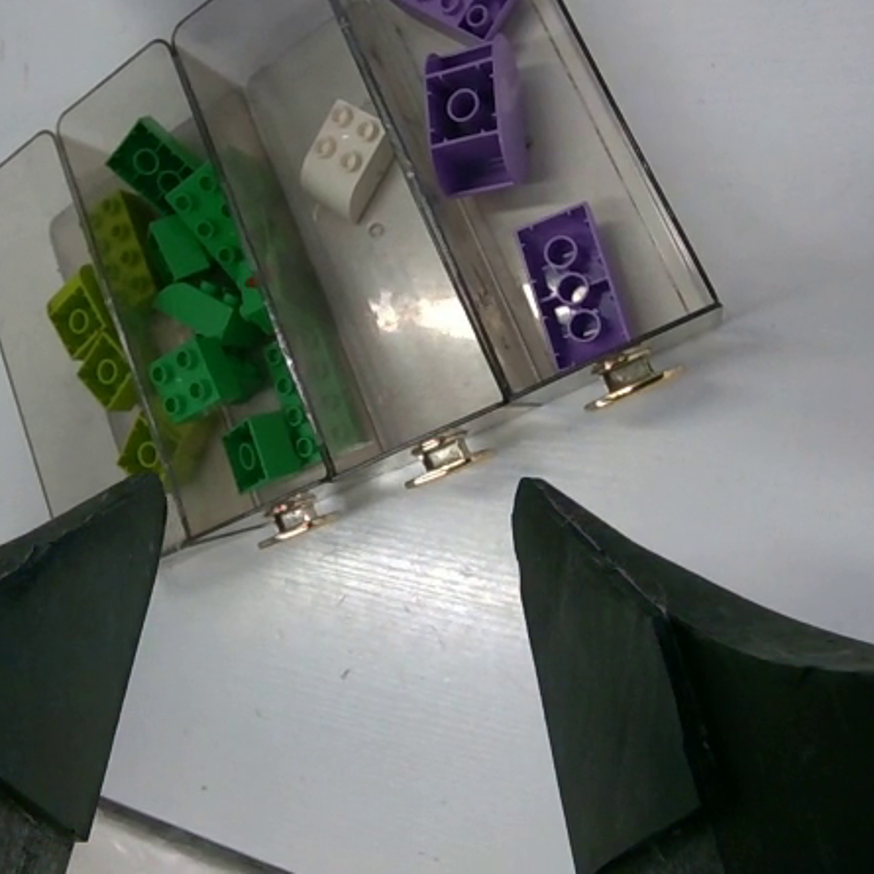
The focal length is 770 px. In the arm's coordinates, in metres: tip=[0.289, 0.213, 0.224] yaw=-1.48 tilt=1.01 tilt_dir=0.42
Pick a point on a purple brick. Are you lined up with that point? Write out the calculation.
Purple brick: at (472, 83)
Going straight down, the gripper lands at: (577, 464)
Error right in the picture ≈ -0.030 m
Error up in the picture ≈ 0.157 m
Picture right, in the arm's axes = (cos(yaw), sin(yaw)) = (cos(-1.48), sin(-1.48)) = (0.091, -0.996)
Picture up, in the arm's axes = (-sin(yaw), cos(yaw)) = (0.996, 0.091)
Move = error right × picture right + error up × picture up = -0.030 × (0.091, -0.996) + 0.157 × (0.996, 0.091) = (0.154, 0.044) m
Goal = tip + move = (0.289, 0.213) + (0.154, 0.044) = (0.443, 0.257) m
Length of the move = √(0.154² + 0.044²) = 0.160 m
Lined up (within 0.02 m)? 0.160 ≥ 0.02, so no
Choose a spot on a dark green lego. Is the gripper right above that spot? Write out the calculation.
Dark green lego: at (154, 162)
Going straight down, the gripper lands at: (577, 464)
Error right in the picture ≈ -0.211 m
Error up in the picture ≈ 0.159 m
Picture right, in the arm's axes = (cos(yaw), sin(yaw)) = (cos(-1.48), sin(-1.48)) = (0.091, -0.996)
Picture up, in the arm's axes = (-sin(yaw), cos(yaw)) = (0.996, 0.091)
Move = error right × picture right + error up × picture up = -0.211 × (0.091, -0.996) + 0.159 × (0.996, 0.091) = (0.139, 0.225) m
Goal = tip + move = (0.289, 0.213) + (0.139, 0.225) = (0.428, 0.438) m
Length of the move = √(0.139² + 0.225²) = 0.264 m
Lined up (within 0.02 m)? 0.264 ≥ 0.02, so no
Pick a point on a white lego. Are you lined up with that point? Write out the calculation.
White lego: at (350, 156)
Going straight down, the gripper lands at: (577, 464)
Error right in the picture ≈ -0.094 m
Error up in the picture ≈ 0.142 m
Picture right, in the arm's axes = (cos(yaw), sin(yaw)) = (cos(-1.48), sin(-1.48)) = (0.091, -0.996)
Picture up, in the arm's axes = (-sin(yaw), cos(yaw)) = (0.996, 0.091)
Move = error right × picture right + error up × picture up = -0.094 × (0.091, -0.996) + 0.142 × (0.996, 0.091) = (0.133, 0.107) m
Goal = tip + move = (0.289, 0.213) + (0.133, 0.107) = (0.422, 0.320) m
Length of the move = √(0.133² + 0.107²) = 0.171 m
Lined up (within 0.02 m)? 0.171 ≥ 0.02, so no
